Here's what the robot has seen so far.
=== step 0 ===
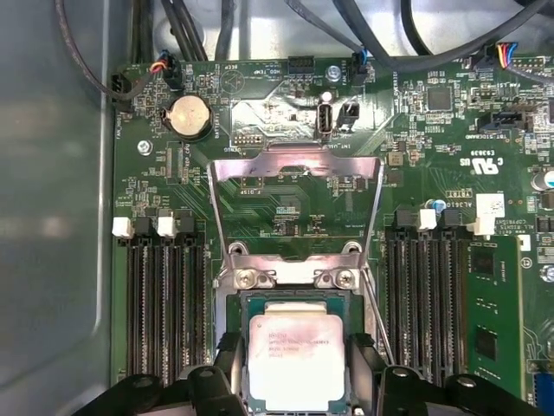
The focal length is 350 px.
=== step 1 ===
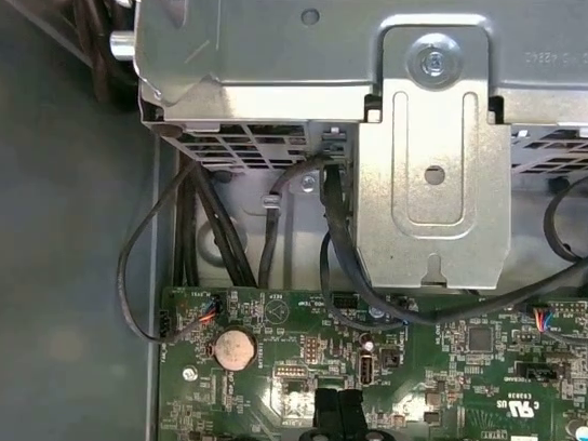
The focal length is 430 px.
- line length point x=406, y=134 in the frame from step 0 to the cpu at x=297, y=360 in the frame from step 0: 11.9 centimetres
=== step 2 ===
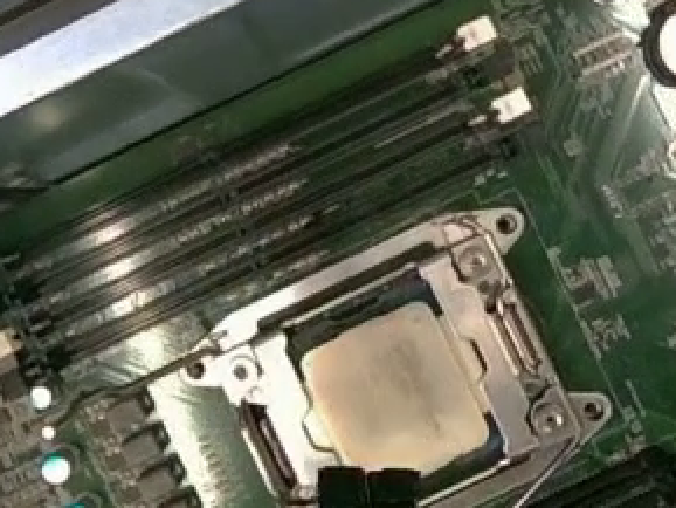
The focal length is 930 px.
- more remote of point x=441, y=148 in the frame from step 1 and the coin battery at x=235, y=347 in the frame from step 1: the coin battery at x=235, y=347 in the frame from step 1
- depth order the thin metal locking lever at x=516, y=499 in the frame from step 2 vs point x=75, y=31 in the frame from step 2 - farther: the thin metal locking lever at x=516, y=499 in the frame from step 2
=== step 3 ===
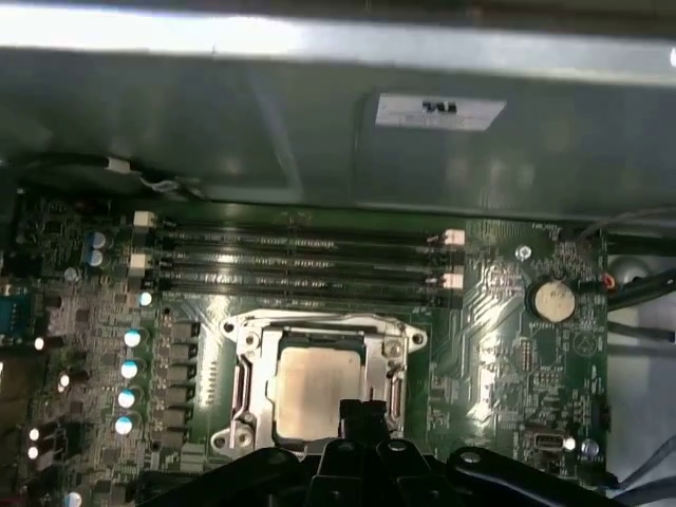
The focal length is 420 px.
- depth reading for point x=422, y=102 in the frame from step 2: 25.1 centimetres
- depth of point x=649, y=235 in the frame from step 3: 22.7 centimetres
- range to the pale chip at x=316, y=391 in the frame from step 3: 19.9 centimetres
